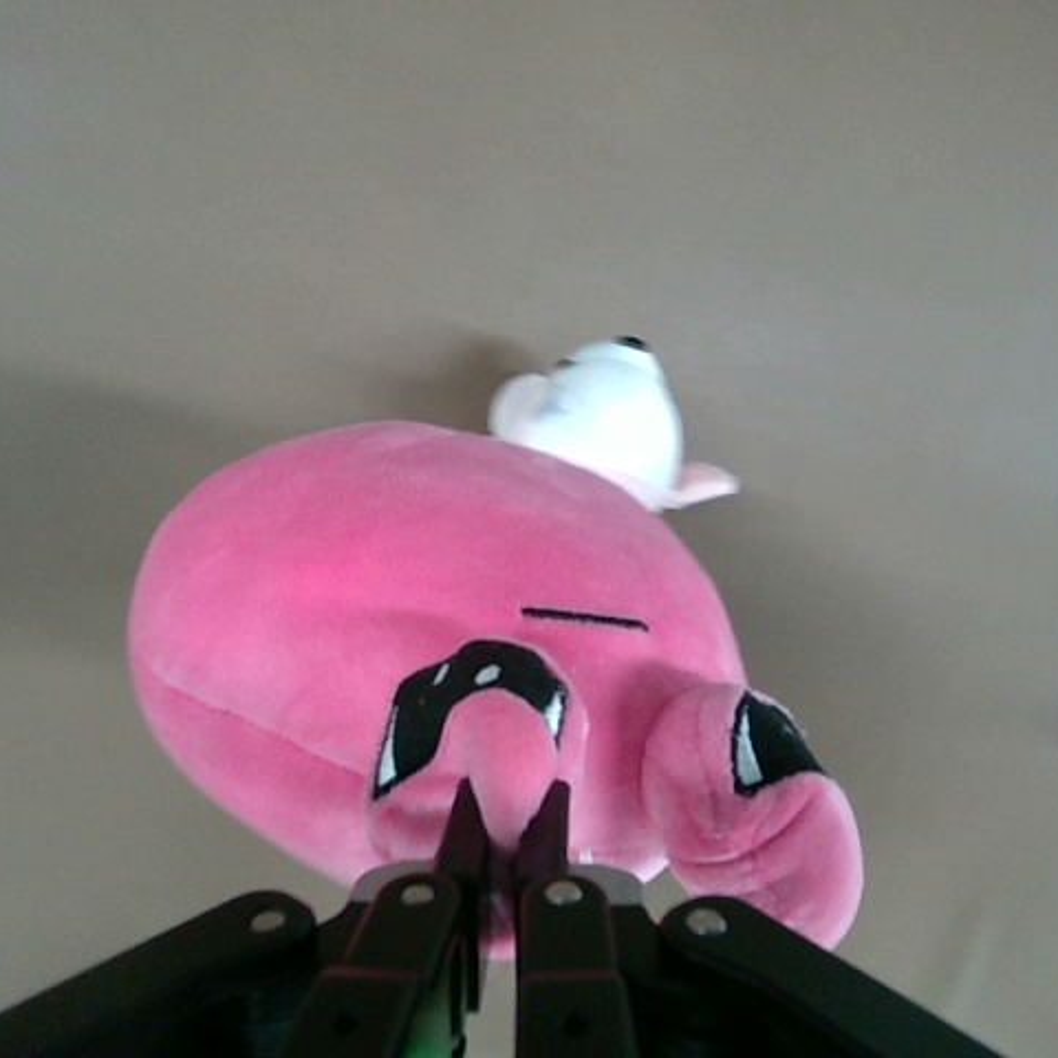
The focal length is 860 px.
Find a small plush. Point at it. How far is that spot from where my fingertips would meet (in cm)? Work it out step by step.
Where the fingertips would meet: pixel (511, 861), depth ≈ 16.4 cm
Small plush: pixel (389, 611), depth ≈ 19.4 cm
Forward = object depth - fingertip depth = 19.4 - 16.4 = 3.0 cm
Right of the fingertips ≈ -2.9 cm
Down from the fingertips ≈ -4.6 cm
Distance = sqrt(forward^2 + right^2 + down^2) = sqrt(3.0^2 + (-2.9)^2 + (-4.6)^2) = 6.2 cm
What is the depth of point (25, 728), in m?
0.548
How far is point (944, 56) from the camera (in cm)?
62.1
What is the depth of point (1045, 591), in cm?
78.3
